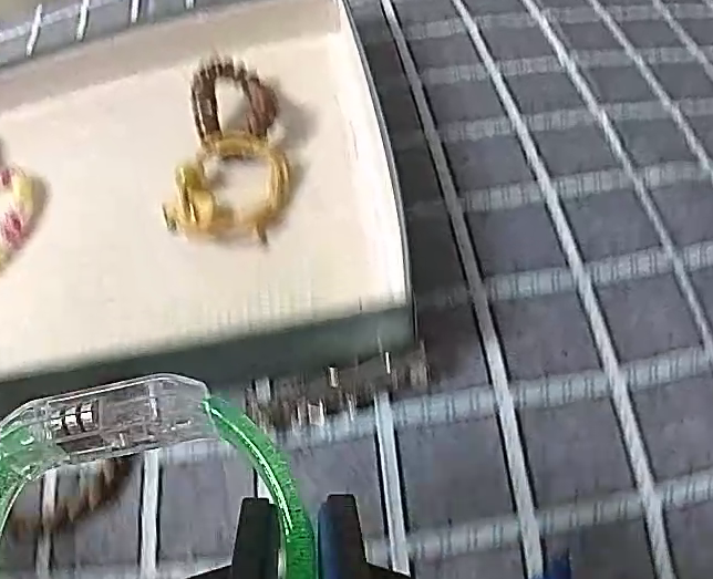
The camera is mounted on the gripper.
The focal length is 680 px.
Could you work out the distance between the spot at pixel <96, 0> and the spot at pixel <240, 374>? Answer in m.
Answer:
0.346 meters
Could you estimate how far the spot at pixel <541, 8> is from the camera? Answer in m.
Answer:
0.350 meters
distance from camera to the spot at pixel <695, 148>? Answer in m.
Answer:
0.275 meters
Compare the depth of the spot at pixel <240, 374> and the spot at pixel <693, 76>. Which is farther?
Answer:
the spot at pixel <693, 76>
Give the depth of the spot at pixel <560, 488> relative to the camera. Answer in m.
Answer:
0.196 meters
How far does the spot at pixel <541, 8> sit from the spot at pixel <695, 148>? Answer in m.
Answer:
0.129 meters
